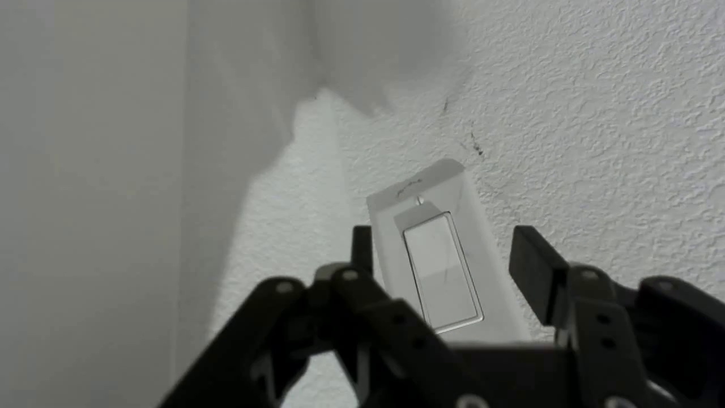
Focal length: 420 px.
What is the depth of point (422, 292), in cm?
24.7
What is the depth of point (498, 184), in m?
0.245
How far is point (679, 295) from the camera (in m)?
0.111
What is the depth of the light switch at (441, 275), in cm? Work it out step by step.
Actual size ≈ 6.5 cm
Opposite edges: (425, 221), (456, 326)
Size in pixels = √((456 − 425)² + (326 − 221)²) = 109 px
Distance = focal length × actual size / size in pixels = 420 × 6.5 / 109 = 25.0 cm
